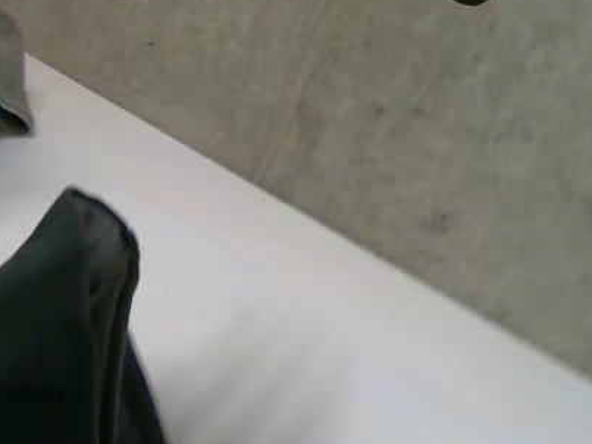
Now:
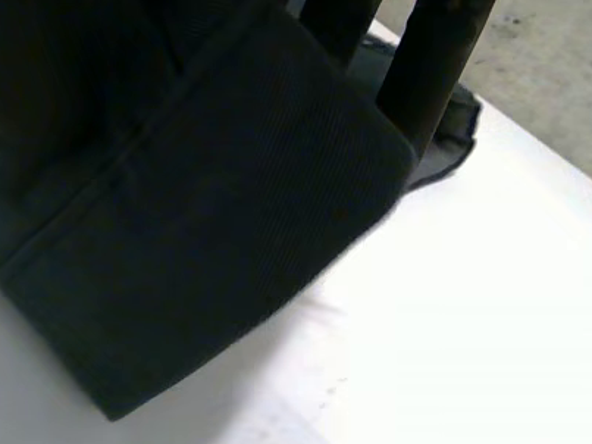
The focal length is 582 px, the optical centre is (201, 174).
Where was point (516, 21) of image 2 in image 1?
[445, 215]
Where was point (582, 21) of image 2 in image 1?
[502, 212]
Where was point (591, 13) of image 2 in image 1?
[508, 206]
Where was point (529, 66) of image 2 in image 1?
[467, 254]
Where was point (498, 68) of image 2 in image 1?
[440, 257]
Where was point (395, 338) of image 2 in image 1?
out of view
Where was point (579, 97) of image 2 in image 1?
[518, 279]
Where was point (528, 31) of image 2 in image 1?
[457, 224]
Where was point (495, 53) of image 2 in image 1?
[434, 244]
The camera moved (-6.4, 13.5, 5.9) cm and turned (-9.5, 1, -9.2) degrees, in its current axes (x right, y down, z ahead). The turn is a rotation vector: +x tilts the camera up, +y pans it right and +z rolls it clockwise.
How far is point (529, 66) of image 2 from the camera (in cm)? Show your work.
In image 1: (467, 254)
Lens distortion: small
With the camera's turn undone = (467, 254) rotated by (9.5, -1, 9.2) degrees = (443, 197)
Disparity in y = 197 - 66 = 131 px
Pixels from centre = 197 - 174 = 23 px
Depth = (focal length * move down - pixels from centre * move ahead) / disparity = (582 * 13.5 - 23 * 5.9) / 131 = (7857 - 135.7) / 131 = 7721.3 / 131 = 58.9 cm
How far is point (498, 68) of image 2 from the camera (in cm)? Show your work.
In image 1: (440, 257)
Lens distortion: small
With the camera's turn undone = (440, 257) rotated by (9.5, -1, 9.2) degrees = (416, 196)
Disparity in y = 196 - 68 = 128 px
Pixels from centre = 196 - 174 = 22 px
Depth = (focal length * move down - pixels from centre * move ahead) / disparity = (582 * 13.5 - 22 * 5.9) / 128 = (7857 - 129.8) / 128 = 7727.2 / 128 = 60.4 cm
